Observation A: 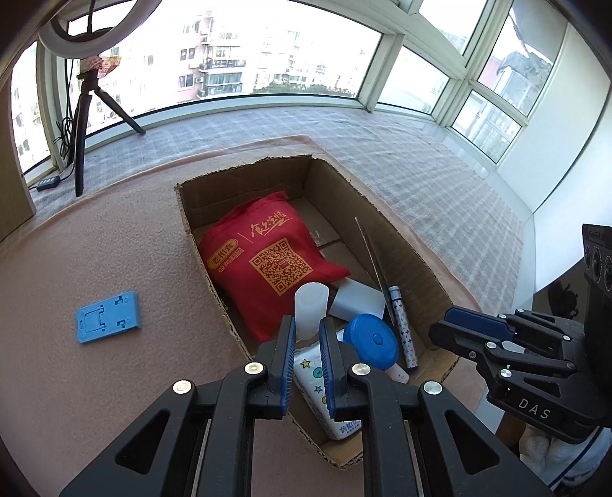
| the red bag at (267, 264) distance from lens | 17.4 cm |
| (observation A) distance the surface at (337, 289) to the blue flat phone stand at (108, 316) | 21.8 cm |
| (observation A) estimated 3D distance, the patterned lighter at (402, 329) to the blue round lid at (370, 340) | 5.0 cm |
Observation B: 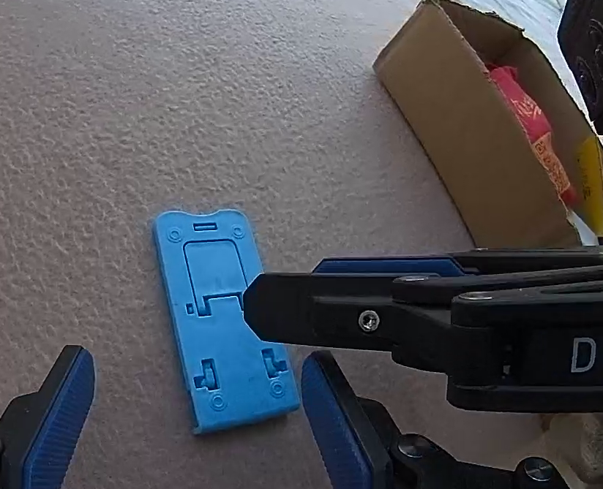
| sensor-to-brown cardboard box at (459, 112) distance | 23.2 cm |
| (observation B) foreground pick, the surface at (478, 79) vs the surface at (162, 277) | the surface at (162, 277) |
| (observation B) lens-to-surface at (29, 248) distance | 12.7 cm |
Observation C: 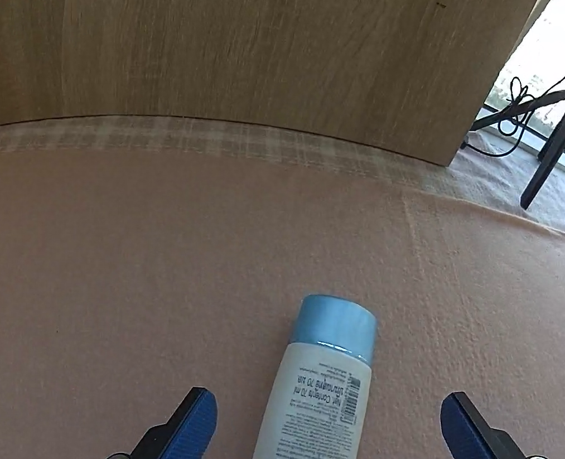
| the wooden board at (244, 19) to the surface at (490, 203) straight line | 29.2 cm |
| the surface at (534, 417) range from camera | 17.0 cm |
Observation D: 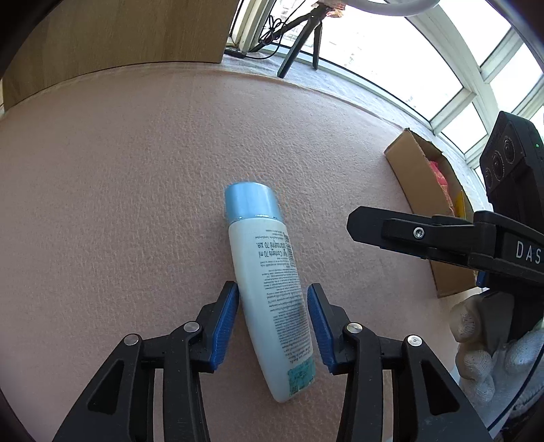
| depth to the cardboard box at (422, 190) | 23.9 cm |
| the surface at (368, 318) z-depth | 16.3 cm |
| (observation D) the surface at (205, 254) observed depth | 14.0 cm |
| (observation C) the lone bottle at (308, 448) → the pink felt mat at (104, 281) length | 14.2 cm |
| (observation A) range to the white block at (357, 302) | 20.0 cm |
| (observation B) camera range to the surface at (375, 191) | 22.3 cm |
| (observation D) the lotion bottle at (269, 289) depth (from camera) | 11.2 cm |
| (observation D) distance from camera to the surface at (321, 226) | 18.6 cm |
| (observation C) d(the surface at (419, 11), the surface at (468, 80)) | 8.1 cm |
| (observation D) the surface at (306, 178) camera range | 20.6 cm |
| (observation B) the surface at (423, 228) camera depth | 23.1 cm |
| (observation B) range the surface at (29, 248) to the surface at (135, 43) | 11.5 cm |
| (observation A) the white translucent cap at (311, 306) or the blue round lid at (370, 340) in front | the white translucent cap |
